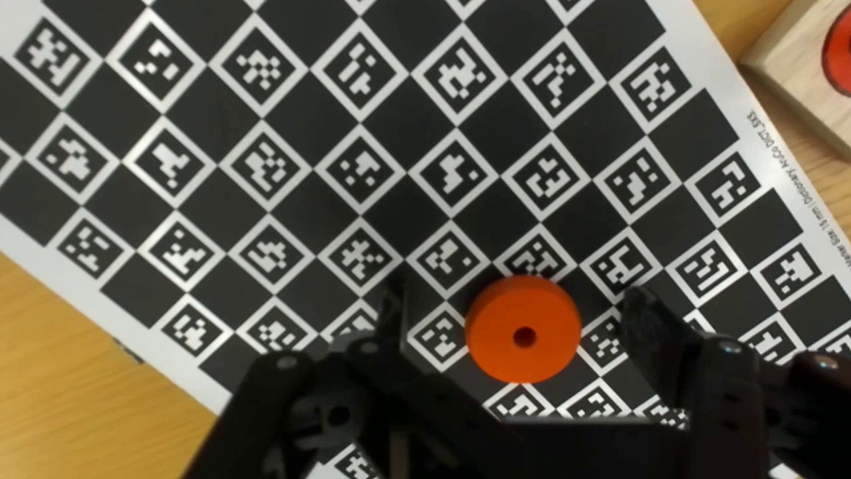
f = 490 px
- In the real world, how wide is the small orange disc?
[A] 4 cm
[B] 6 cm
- A
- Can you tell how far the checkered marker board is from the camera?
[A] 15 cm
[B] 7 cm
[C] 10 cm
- A
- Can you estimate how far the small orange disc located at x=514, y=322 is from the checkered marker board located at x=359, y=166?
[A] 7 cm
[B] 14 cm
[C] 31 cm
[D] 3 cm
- A
